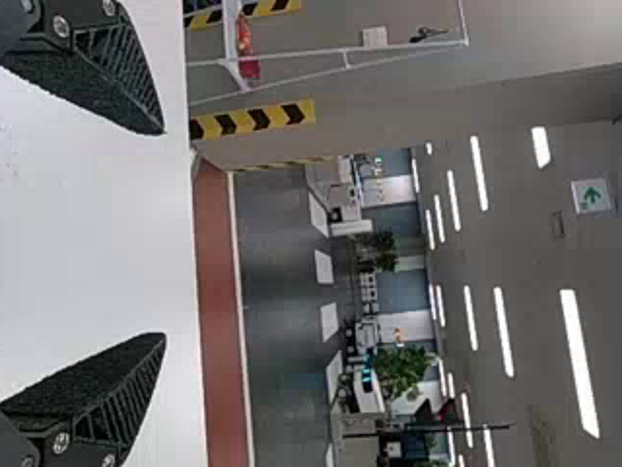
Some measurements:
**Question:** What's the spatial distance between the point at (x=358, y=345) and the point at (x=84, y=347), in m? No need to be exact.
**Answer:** 9.5 metres.

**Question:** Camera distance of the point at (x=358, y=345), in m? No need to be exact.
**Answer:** 9.5 metres.

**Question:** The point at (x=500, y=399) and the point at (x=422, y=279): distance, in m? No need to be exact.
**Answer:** 3.8 metres.

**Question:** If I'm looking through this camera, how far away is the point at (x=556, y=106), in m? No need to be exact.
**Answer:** 2.4 metres.

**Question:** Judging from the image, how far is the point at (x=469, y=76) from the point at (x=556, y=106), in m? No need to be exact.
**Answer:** 0.7 metres.

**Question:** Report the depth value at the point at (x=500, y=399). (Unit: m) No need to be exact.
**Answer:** 6.6 metres.

